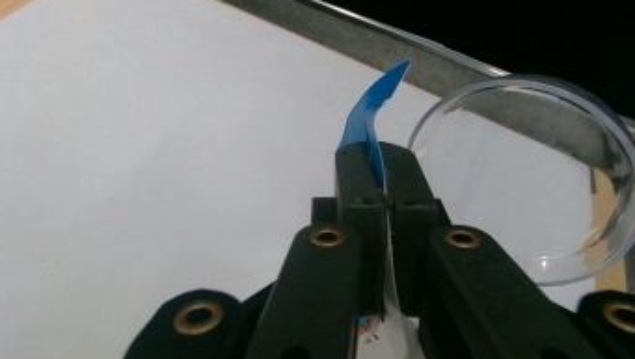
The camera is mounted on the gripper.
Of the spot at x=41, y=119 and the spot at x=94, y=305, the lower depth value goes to the spot at x=94, y=305.
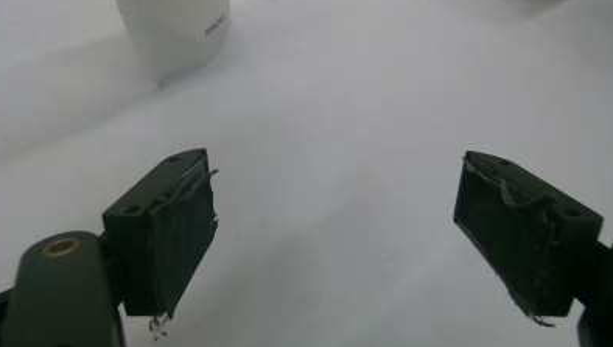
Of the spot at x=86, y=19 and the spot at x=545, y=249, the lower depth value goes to the spot at x=545, y=249.
